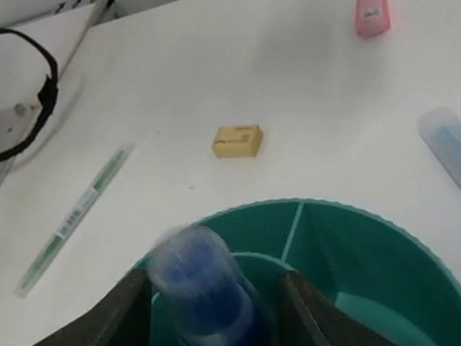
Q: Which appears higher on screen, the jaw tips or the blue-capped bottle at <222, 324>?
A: the jaw tips
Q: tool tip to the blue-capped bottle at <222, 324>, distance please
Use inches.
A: approx. 0.5 in
